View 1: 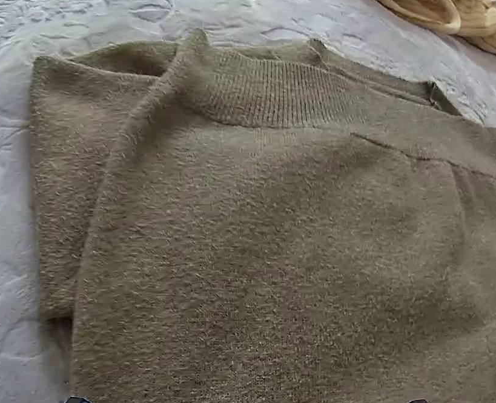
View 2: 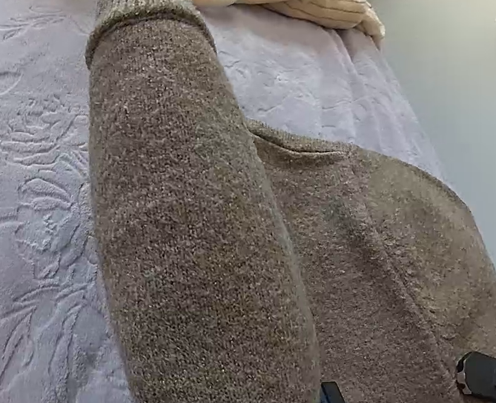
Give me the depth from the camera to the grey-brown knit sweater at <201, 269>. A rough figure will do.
9 centimeters
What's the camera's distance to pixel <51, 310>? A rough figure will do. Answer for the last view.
16 centimeters
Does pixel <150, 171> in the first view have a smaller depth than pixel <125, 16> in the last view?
no
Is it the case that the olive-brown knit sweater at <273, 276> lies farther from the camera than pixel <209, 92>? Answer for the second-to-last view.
no
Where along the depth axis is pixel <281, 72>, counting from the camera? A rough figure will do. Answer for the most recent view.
40 centimeters
